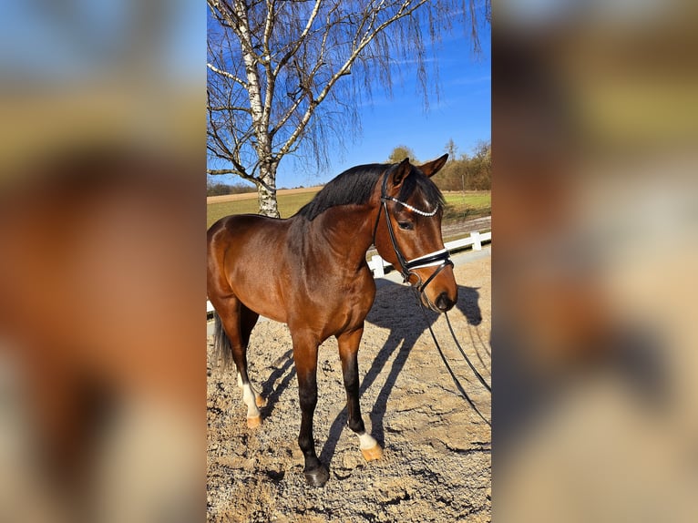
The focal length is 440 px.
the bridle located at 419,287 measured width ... 0.21 metres
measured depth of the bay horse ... 2.39 metres
